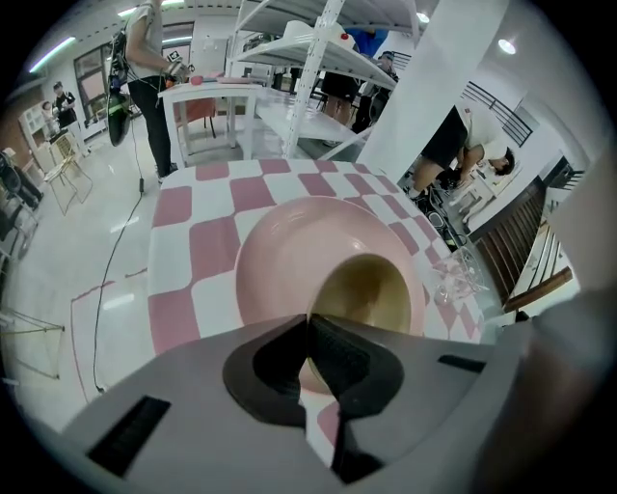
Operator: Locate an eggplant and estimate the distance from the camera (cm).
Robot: not in view
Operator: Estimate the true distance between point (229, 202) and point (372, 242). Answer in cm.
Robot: 23.8
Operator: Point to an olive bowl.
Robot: (371, 294)
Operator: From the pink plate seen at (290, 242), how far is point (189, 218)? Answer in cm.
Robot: 15.0
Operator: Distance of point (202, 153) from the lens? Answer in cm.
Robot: 125.3
